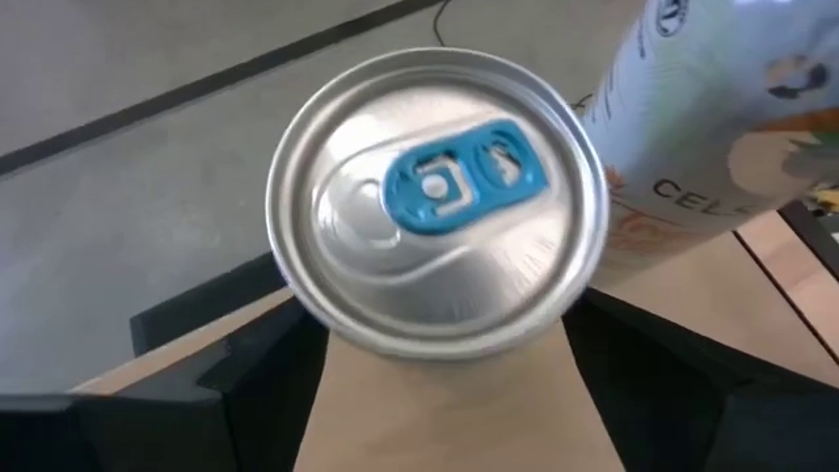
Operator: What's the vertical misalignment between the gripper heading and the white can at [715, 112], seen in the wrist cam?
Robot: 50 millimetres up
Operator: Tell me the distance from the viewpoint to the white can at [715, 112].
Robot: About 80 millimetres
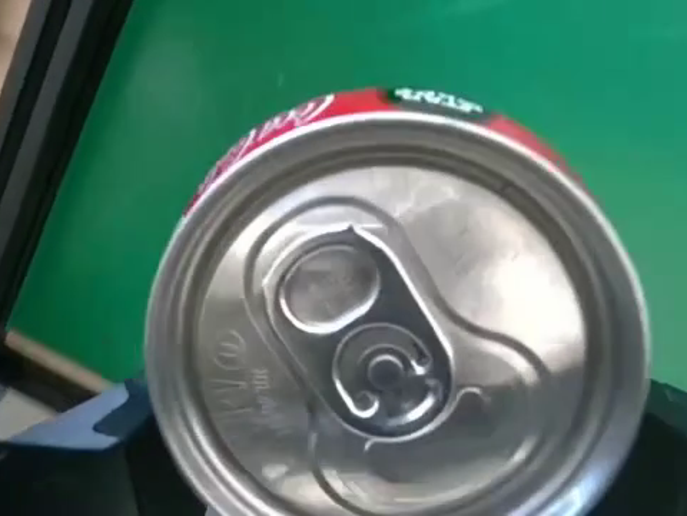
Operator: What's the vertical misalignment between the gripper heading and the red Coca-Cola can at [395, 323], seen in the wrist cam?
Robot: 27 millimetres up
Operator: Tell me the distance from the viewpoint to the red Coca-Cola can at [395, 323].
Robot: About 62 millimetres
